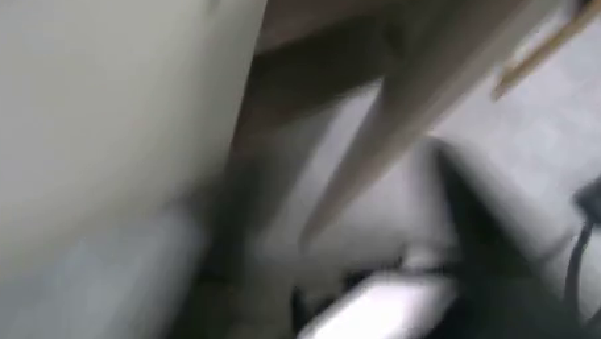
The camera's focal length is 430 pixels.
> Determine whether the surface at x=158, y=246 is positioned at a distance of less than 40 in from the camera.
yes
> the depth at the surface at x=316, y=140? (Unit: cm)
91.5 cm
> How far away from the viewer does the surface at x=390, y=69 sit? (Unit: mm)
888 mm
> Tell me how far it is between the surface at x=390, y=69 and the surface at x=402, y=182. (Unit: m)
0.250 m
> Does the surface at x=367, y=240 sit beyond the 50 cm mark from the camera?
yes
